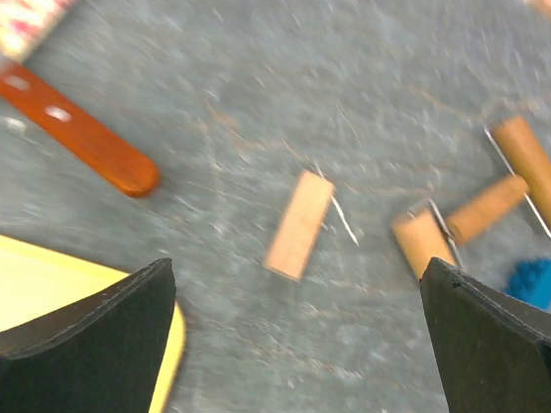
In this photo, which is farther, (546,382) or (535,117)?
(535,117)

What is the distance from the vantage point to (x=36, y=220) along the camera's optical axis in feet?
0.884

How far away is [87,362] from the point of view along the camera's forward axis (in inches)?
3.52

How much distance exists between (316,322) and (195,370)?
0.086 metres

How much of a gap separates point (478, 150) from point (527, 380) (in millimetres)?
334

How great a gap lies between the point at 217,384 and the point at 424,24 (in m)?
0.354

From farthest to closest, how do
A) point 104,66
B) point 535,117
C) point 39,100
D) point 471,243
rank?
1. point 535,117
2. point 471,243
3. point 104,66
4. point 39,100

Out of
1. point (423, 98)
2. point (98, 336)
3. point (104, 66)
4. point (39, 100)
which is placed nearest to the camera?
point (98, 336)

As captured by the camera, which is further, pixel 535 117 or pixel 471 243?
pixel 535 117

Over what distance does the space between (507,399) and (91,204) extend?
0.850 feet

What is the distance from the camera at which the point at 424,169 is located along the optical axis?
350mm

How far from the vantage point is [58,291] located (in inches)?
10.18

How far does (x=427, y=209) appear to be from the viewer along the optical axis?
1.116ft

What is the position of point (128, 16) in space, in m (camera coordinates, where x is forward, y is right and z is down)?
(0.320, -0.106, -0.137)

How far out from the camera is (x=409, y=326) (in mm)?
312

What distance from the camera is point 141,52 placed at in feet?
1.033

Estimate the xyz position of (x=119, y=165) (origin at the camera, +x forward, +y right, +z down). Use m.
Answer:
(0.258, -0.091, -0.024)

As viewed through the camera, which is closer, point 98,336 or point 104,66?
point 98,336

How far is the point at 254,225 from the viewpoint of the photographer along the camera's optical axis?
302mm

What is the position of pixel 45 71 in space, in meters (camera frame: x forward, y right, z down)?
(0.294, -0.152, -0.089)

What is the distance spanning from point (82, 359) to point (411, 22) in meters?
0.396

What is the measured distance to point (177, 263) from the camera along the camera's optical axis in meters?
0.283

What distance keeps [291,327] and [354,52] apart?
23.2 centimetres
